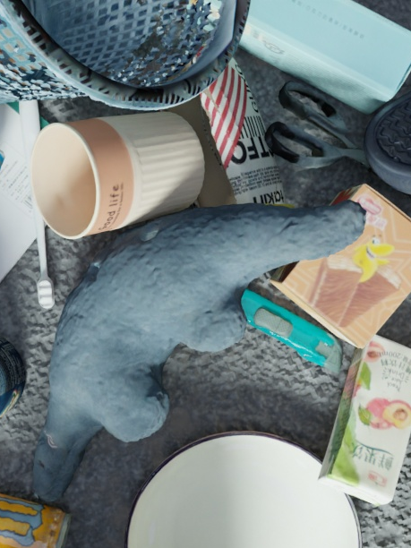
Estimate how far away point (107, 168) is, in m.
0.585
